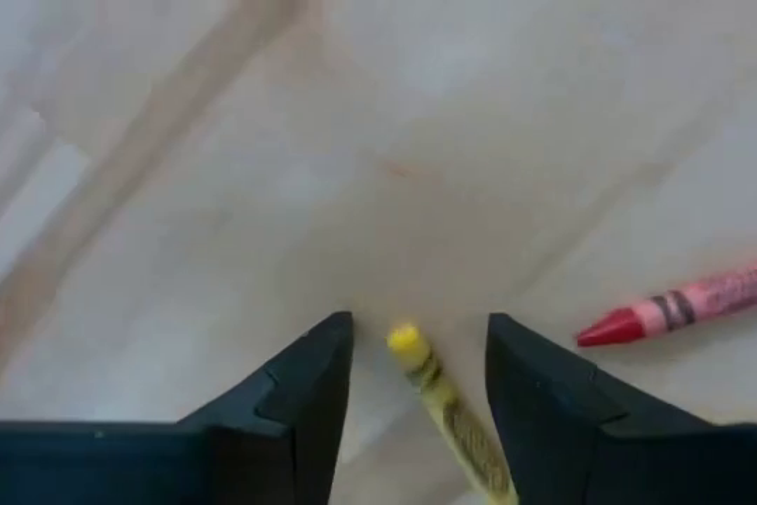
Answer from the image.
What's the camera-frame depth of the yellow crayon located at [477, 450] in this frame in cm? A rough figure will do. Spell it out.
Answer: Twelve centimetres
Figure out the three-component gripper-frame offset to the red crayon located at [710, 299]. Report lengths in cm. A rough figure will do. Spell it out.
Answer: Right seven centimetres, up one centimetre and back zero centimetres
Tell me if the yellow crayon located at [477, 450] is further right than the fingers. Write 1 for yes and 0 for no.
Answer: 1
